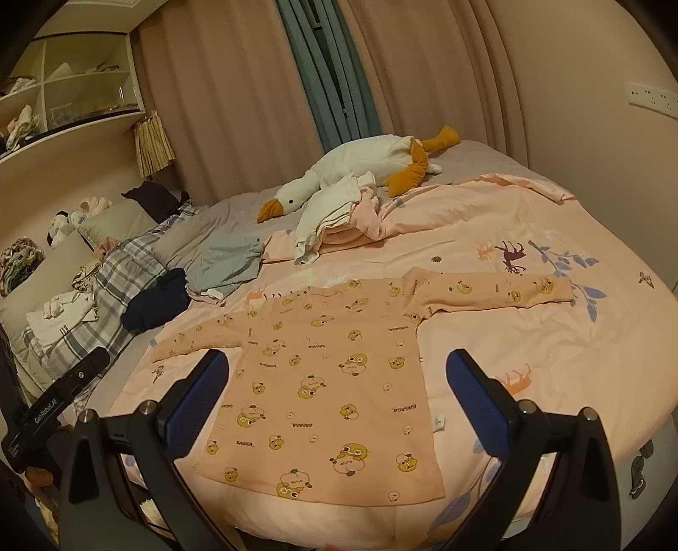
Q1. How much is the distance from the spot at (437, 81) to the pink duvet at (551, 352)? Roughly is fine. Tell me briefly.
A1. 1463 millimetres

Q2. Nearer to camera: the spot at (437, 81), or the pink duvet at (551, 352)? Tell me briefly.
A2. The pink duvet at (551, 352), I think.

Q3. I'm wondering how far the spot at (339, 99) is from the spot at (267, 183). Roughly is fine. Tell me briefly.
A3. Around 708 millimetres, point to point.

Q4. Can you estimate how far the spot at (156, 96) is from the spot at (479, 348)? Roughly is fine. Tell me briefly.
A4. Estimated: 2285 millimetres.

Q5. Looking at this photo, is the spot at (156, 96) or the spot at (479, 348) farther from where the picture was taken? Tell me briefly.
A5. I'd go with the spot at (156, 96).

